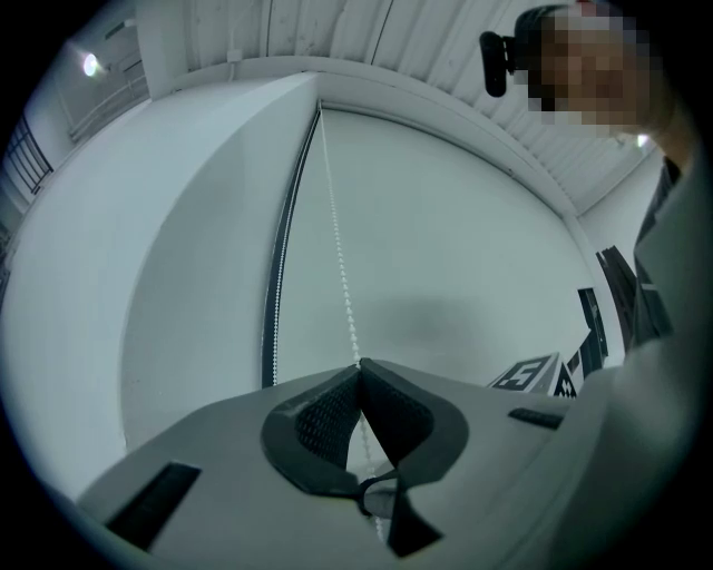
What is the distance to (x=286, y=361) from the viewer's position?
0.737 ft

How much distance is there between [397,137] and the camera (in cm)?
67.0

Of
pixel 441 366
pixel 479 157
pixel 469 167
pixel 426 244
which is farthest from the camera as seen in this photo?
pixel 479 157

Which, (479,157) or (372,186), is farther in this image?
(479,157)

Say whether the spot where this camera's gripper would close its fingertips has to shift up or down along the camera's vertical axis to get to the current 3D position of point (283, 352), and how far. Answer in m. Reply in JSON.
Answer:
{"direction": "down", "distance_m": 0.051}

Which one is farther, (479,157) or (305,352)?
(479,157)

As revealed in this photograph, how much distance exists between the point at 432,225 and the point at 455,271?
139 mm

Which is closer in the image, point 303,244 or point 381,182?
point 303,244

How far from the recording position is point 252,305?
9.34 inches

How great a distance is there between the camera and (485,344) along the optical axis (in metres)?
0.30

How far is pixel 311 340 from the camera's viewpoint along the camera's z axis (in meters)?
0.24

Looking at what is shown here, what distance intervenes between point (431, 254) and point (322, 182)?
0.33 m

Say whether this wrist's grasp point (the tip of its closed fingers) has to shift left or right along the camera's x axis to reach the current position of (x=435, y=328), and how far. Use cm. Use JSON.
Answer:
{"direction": "right", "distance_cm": 13.9}

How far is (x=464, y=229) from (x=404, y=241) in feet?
0.77

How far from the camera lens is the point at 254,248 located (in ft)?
0.91

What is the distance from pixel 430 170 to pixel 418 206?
0.30m

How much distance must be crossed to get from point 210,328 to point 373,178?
1.741ft

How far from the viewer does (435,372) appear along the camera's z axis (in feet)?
0.85

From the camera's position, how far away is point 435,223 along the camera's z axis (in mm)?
420

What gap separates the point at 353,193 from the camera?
0.40 meters

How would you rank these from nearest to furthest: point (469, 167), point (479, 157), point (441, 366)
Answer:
point (441, 366) < point (469, 167) < point (479, 157)

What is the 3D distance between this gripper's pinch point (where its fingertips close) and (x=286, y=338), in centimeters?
17.5

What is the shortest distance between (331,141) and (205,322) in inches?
26.70

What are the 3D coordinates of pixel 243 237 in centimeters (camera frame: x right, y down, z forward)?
(-21.5, -8.6, 27.7)

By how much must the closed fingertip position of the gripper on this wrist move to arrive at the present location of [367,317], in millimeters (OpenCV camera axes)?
(9, 6, 167)

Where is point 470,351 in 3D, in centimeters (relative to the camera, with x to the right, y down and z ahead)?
(23.1, 13.9, 28.8)

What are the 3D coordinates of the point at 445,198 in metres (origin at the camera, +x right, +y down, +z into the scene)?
(0.297, -0.284, 0.492)
